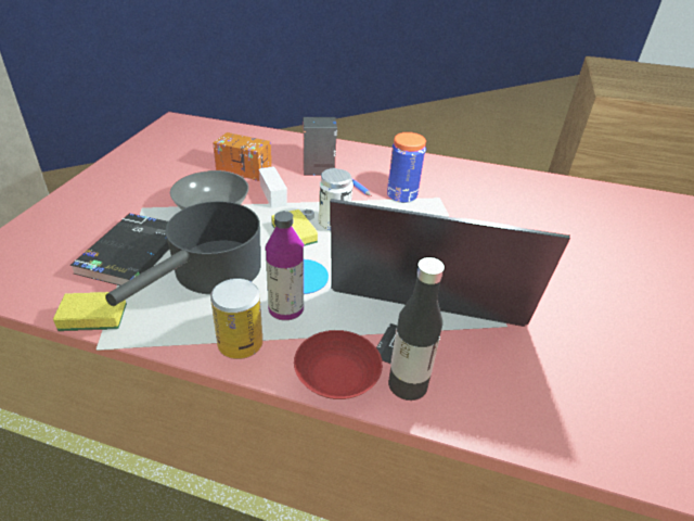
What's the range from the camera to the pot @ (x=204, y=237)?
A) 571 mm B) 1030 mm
B

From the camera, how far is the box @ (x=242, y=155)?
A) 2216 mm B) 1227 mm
B

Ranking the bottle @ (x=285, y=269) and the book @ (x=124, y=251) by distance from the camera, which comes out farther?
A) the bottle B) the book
B

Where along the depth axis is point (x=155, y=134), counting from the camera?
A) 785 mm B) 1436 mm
B

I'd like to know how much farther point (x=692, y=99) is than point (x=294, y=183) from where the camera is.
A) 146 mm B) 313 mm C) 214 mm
B

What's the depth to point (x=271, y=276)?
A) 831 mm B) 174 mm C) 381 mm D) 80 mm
A

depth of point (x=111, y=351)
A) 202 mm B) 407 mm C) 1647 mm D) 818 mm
D

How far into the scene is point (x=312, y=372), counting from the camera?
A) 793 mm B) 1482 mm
A

